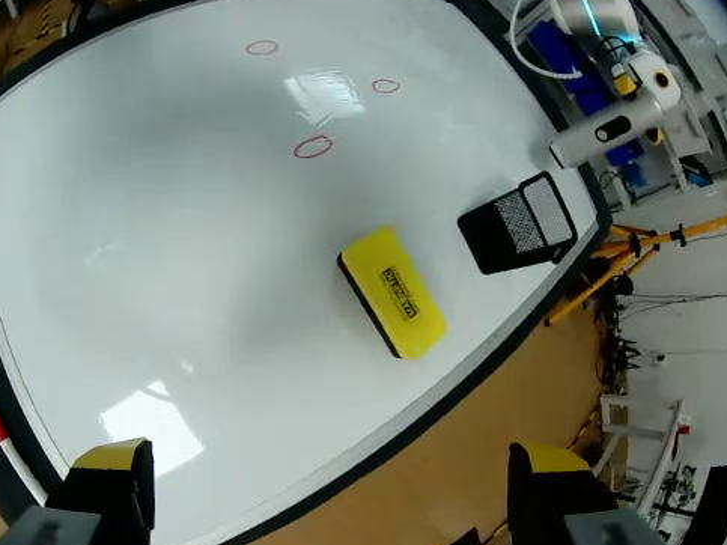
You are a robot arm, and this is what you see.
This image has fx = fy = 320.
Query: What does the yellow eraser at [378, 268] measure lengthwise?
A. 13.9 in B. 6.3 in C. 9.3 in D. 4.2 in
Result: D
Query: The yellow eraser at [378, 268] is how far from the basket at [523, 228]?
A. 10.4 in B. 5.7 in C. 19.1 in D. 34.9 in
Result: B
